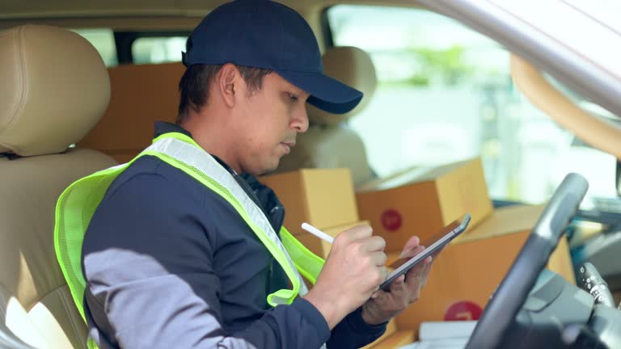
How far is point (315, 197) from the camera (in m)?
2.652
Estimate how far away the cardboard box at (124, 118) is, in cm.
263.1
